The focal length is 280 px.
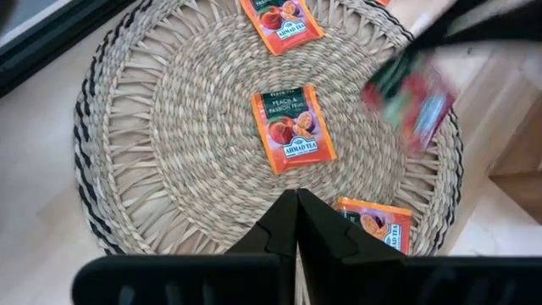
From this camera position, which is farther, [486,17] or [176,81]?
[176,81]

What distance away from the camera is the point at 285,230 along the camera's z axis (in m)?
0.071

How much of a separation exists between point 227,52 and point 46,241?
0.723ft

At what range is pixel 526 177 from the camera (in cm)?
26.6

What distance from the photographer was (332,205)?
0.811 feet

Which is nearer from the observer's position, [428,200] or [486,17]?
[486,17]

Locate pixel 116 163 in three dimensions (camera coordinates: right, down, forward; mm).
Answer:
(-131, 7, 229)

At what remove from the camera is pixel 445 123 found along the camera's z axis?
288 millimetres

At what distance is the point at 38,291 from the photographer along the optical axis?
0.204 metres

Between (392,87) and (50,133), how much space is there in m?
0.275

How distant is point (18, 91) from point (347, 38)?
31.3 cm

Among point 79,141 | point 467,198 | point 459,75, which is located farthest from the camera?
point 459,75

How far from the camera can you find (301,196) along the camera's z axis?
3.83 inches

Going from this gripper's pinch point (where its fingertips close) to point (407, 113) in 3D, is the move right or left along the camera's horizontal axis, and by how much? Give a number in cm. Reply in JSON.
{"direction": "right", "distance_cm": 8.4}

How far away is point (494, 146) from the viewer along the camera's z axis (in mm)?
298

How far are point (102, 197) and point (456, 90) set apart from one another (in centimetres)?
37.4

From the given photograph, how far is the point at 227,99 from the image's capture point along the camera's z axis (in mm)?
255

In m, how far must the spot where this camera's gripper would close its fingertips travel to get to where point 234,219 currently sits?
0.131

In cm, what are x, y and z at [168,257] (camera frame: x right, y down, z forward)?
(-1.4, 1.4, 3.6)

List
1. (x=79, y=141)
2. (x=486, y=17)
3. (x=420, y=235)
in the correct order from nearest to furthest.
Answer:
(x=486, y=17) < (x=79, y=141) < (x=420, y=235)

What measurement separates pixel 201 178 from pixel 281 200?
0.154m

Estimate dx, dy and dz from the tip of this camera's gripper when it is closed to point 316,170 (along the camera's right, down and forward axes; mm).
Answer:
(30, -5, 143)

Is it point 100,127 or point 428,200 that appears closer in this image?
point 100,127

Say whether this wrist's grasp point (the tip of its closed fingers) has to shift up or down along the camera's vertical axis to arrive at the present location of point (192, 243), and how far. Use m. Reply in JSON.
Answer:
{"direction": "down", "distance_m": 0.052}

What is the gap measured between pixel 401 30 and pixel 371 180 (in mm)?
181

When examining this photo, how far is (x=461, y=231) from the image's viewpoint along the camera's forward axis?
26.9cm

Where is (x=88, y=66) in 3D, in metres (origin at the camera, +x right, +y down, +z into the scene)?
(-0.167, -0.081, 0.246)
